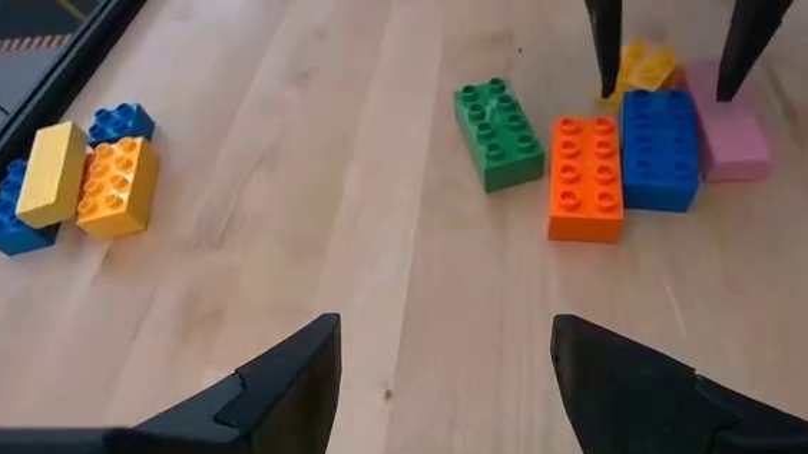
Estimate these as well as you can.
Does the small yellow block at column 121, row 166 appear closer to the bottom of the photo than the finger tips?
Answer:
No.
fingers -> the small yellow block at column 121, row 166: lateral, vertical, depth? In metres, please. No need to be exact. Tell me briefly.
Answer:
Estimate: 0.19 metres left, 0.01 metres up and 0.19 metres forward.
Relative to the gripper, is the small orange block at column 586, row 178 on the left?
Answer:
No
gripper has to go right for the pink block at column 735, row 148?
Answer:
Yes
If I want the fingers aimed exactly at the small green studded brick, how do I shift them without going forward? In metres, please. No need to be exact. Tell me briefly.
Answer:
Approximately 0.04 metres right and 0.03 metres up.
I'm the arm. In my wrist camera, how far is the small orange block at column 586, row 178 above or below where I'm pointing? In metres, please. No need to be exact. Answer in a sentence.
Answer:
Go 0.02 metres up.
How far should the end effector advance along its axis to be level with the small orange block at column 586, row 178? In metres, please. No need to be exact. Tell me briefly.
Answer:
0.12 metres in the pointing direction.
